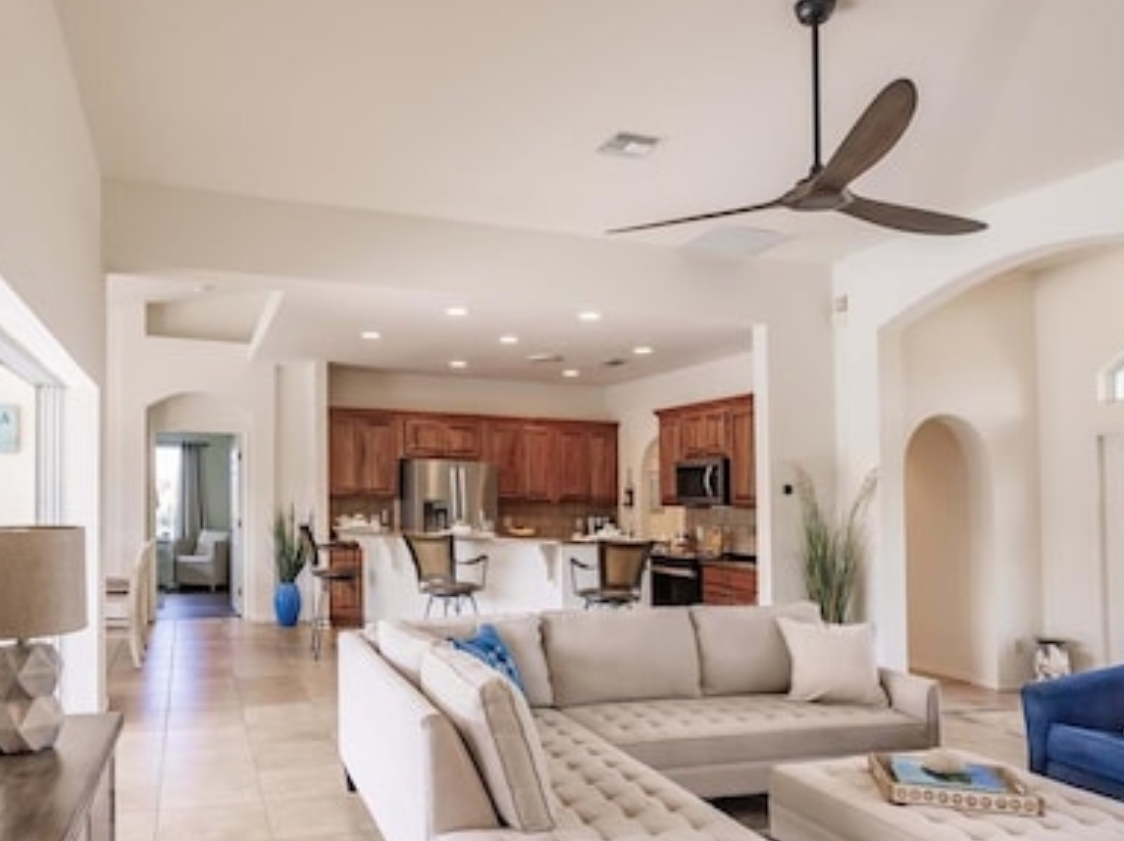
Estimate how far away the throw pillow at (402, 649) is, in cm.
337.7
